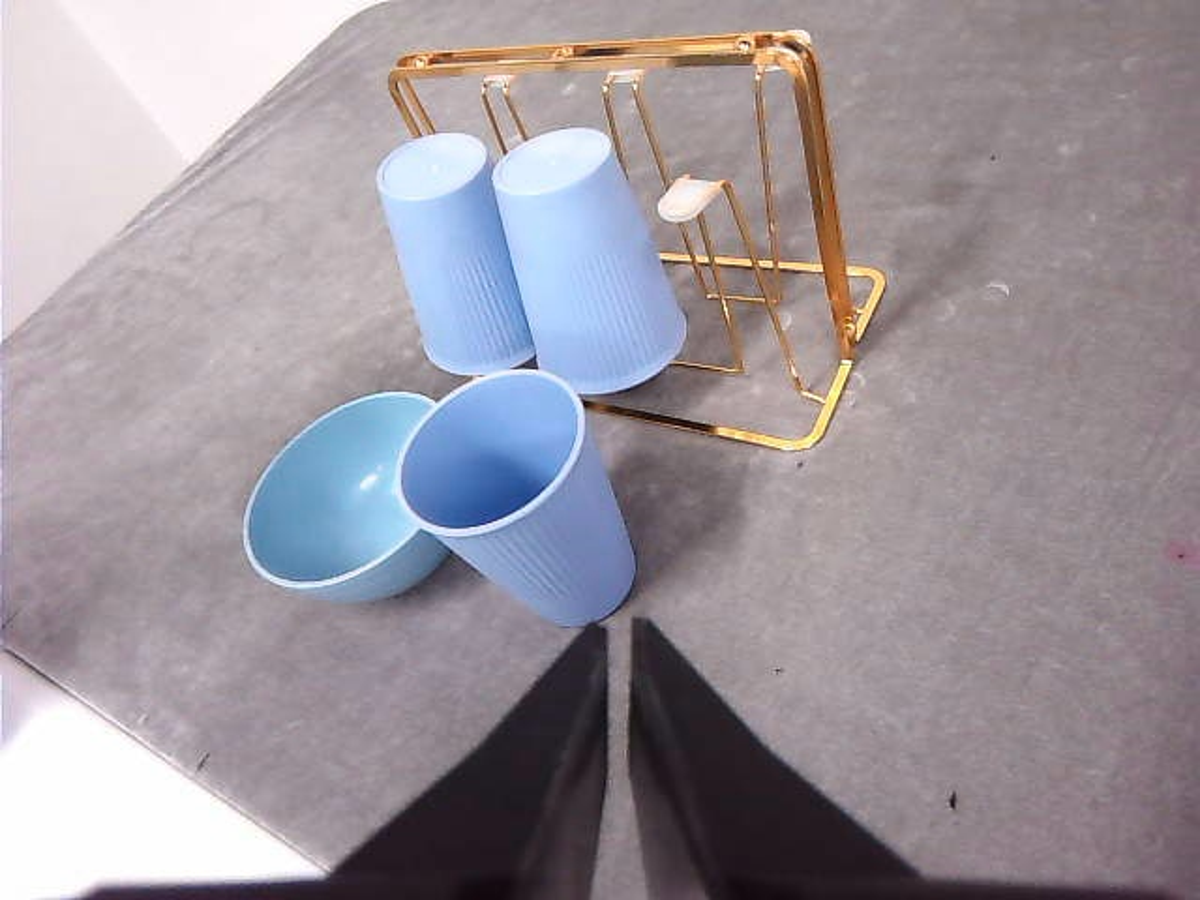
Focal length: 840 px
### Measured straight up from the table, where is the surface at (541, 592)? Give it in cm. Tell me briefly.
It's 4.6 centimeters up.

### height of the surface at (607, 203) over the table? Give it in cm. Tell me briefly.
Its height is 12.8 centimeters.

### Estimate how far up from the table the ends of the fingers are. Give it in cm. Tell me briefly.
The drop is 22.9 centimeters.

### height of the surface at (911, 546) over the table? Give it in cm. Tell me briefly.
It's 0.0 centimeters up.

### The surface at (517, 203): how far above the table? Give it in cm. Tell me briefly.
It's 14.2 centimeters up.

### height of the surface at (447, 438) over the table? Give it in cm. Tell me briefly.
It's 9.8 centimeters up.

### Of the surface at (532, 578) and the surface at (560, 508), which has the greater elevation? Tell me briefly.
It's the surface at (560, 508).

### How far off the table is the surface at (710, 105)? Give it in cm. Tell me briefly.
Its height is 0.0 centimeters.

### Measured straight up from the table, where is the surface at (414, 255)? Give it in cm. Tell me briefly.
It's 11.5 centimeters up.

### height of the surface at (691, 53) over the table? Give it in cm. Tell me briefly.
It's 17.3 centimeters up.

